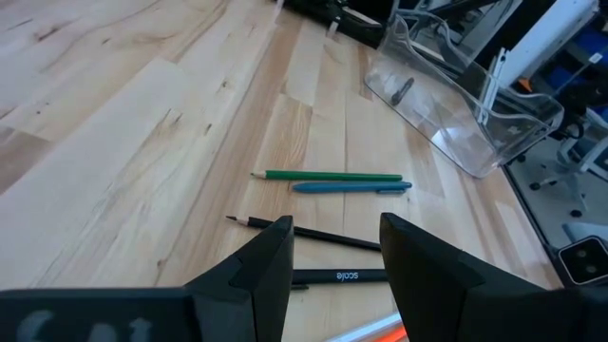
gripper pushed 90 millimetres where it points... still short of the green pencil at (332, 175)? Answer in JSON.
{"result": true}

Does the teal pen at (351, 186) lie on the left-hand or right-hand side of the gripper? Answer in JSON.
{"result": "right"}

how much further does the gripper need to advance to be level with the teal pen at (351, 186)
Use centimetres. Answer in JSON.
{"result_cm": 18.2}

